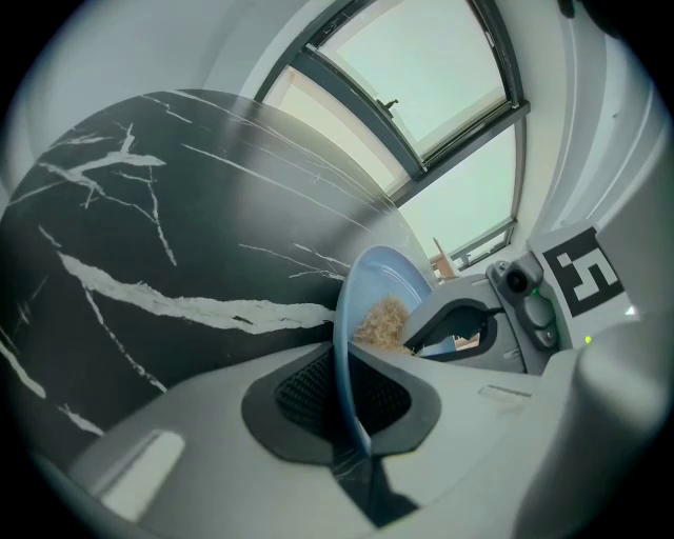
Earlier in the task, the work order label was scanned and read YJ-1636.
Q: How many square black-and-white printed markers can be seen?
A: One
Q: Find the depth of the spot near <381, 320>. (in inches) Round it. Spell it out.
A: five inches
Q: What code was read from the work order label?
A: YJ-1636
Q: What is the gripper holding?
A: The gripper is holding a light blue plate or shallow dish.
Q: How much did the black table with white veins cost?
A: Can't tell from the photo
